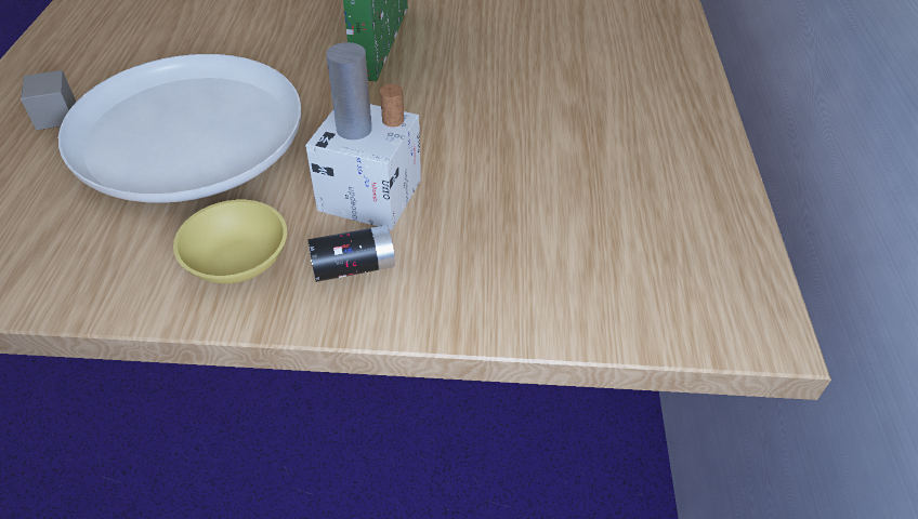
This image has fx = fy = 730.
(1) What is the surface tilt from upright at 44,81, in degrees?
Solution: around 90 deg
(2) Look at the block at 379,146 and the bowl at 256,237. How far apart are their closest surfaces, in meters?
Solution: around 0.037 m
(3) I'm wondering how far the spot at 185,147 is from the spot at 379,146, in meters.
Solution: around 0.208 m
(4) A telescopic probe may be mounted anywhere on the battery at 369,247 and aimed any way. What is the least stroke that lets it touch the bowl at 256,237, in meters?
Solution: around 0.016 m
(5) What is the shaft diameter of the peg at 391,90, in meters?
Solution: around 0.018 m
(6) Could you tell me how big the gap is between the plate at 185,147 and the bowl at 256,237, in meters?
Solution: around 0.023 m
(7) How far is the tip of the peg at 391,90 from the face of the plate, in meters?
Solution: around 0.028 m
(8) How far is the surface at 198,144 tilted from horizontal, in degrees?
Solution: around 0 deg
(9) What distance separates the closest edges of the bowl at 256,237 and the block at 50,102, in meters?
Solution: around 0.212 m
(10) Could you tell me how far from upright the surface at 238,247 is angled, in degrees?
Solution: around 90 deg
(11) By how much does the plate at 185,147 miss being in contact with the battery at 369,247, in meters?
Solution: around 0.097 m
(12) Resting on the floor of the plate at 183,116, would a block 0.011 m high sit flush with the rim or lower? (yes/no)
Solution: yes
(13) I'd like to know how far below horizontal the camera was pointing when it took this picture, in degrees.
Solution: around 47 deg
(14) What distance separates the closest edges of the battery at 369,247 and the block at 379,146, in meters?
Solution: around 0.018 m
